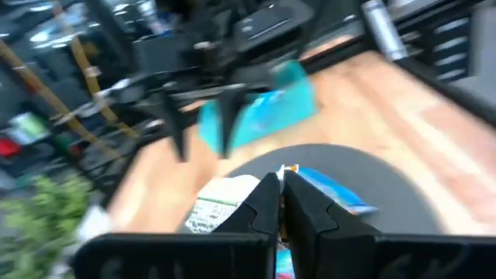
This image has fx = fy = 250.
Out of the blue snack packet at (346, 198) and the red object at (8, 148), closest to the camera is the blue snack packet.
